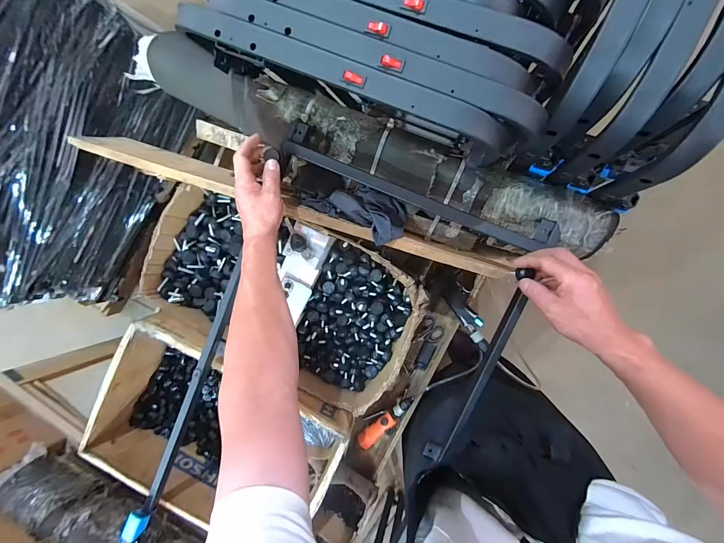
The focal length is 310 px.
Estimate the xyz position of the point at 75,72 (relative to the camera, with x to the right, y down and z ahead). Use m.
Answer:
(-0.796, -0.554, 0.866)

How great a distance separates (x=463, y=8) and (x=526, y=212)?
0.31 metres

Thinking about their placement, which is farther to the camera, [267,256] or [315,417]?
[315,417]

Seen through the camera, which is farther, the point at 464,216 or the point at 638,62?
the point at 464,216

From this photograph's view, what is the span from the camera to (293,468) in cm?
33.6

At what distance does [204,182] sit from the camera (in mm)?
627

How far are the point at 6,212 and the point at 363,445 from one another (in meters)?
1.24

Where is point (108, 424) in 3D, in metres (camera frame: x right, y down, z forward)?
(-0.590, 0.357, 0.727)

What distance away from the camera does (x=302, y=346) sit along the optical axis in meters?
0.73

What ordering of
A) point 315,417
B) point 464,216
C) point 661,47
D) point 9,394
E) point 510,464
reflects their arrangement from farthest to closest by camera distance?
point 9,394 → point 315,417 → point 464,216 → point 510,464 → point 661,47

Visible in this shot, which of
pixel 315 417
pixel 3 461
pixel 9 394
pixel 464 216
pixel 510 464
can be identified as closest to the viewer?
pixel 510 464

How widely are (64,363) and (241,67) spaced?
1248mm

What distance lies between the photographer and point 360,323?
0.72 metres

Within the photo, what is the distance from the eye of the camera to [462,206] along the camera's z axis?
0.54 meters

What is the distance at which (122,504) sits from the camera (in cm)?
77.7

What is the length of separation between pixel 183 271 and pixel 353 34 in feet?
2.08

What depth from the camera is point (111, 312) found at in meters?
1.56

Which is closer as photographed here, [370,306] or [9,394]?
[370,306]

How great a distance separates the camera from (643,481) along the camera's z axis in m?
1.19

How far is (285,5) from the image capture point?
14.82 inches

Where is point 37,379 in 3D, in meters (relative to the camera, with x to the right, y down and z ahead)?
(-1.073, 0.359, 1.033)

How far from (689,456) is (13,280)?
169.2cm

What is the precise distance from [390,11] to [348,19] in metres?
0.05
